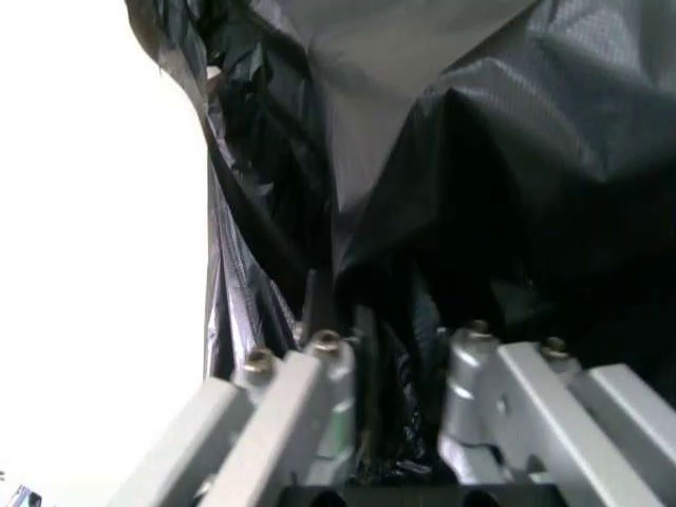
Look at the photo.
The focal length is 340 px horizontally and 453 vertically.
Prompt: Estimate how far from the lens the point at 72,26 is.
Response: roughly 19.8cm

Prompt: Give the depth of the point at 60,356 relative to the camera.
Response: roughly 32.8cm

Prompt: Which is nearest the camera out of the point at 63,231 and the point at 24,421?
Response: the point at 63,231

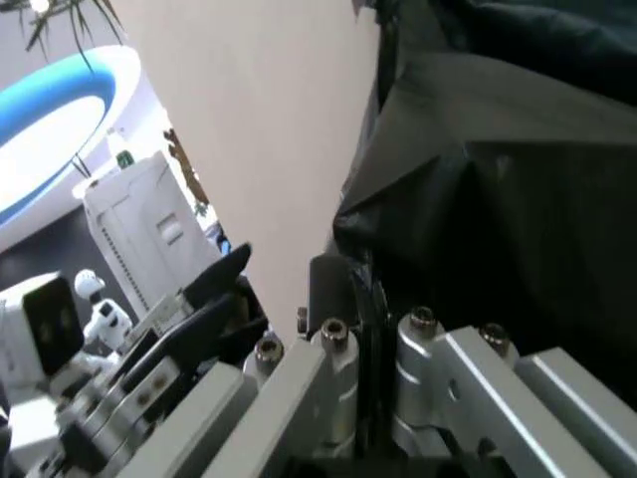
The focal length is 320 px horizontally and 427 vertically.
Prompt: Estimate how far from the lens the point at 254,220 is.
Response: roughly 56.8cm

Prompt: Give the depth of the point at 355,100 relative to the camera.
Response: roughly 30.6cm

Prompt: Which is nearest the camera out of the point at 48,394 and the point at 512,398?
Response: the point at 512,398

